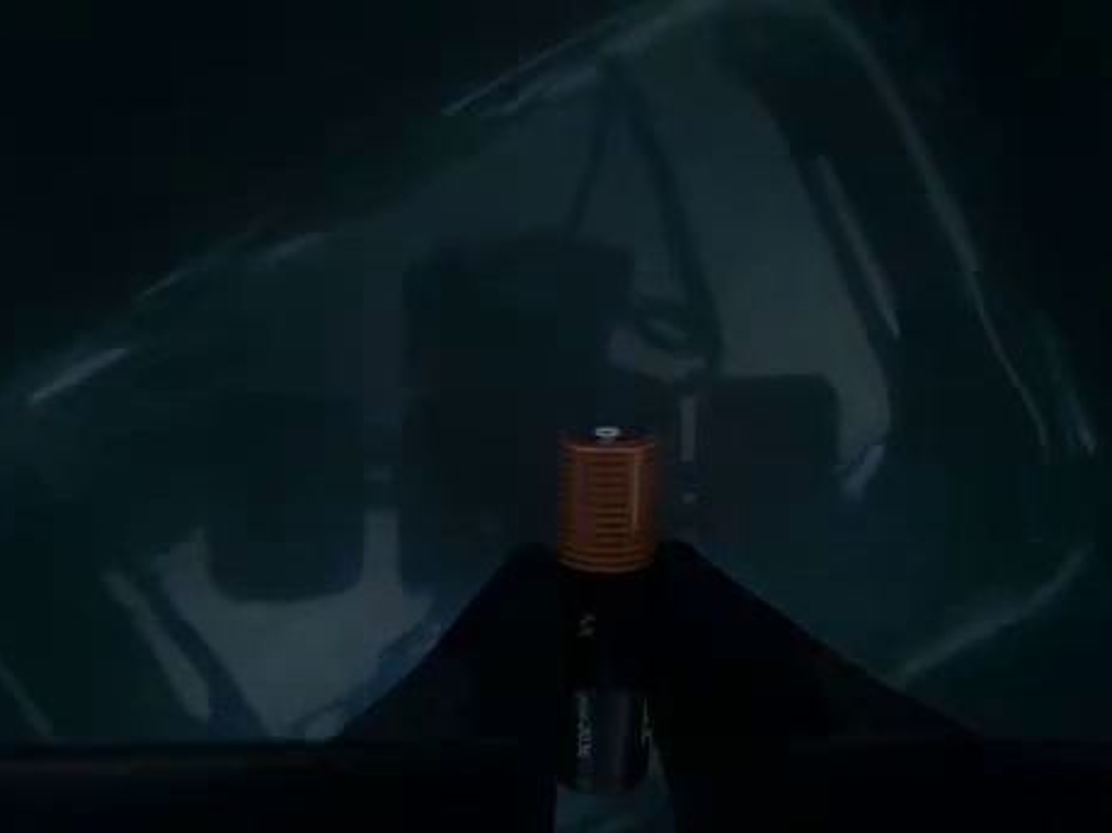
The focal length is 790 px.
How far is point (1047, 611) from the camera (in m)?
0.13
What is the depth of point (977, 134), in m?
0.12
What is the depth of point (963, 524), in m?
0.13
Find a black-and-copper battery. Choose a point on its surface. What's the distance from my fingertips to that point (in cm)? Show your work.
Where the fingertips would meet: at (596, 580), depth ≈ 11.0 cm
Black-and-copper battery: at (606, 536), depth ≈ 9.4 cm
Ahead = object depth − fingertip depth = 9.4 − 11.0 = -1.6 cm
Right of the fingertips ≈ 0.0 cm
Down from the fingertips ≈ -0.8 cm
Distance = √(ahead² + right² + down²) = √((-1.6)² + 0.0² + (-0.8)²) = 1.8 cm
